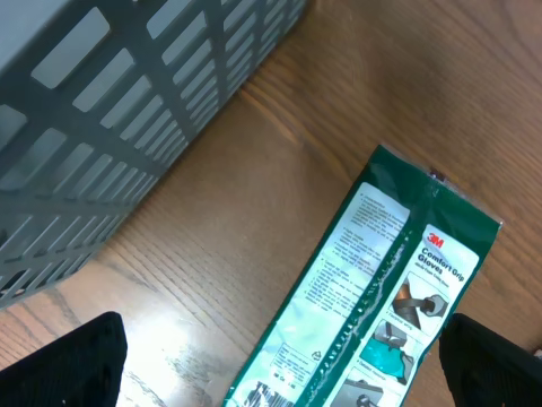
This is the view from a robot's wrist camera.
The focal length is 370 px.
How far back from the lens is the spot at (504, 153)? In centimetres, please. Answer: Close to 34.8cm.
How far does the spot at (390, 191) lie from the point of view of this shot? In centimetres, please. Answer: 33.5cm from the camera.
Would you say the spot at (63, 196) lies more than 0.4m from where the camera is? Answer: Nope
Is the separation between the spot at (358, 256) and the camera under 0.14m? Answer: Nope
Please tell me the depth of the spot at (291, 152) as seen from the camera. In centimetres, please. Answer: 34.1cm or so.
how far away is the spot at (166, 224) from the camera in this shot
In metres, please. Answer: Somewhere near 0.332m.
